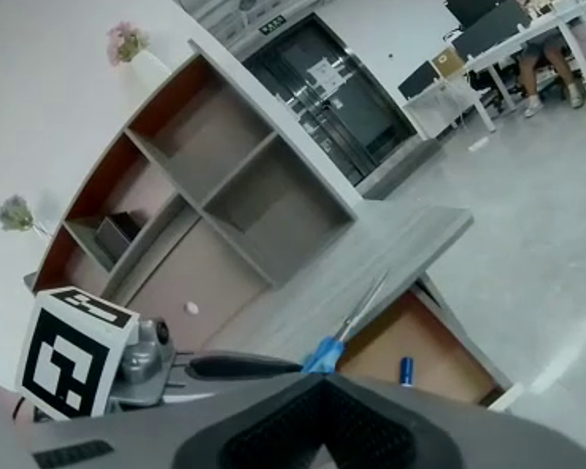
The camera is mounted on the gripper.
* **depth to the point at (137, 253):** 56.5 centimeters
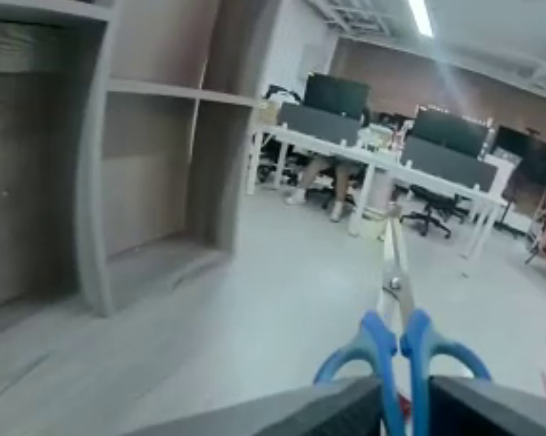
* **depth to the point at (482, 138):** 147.2 centimeters
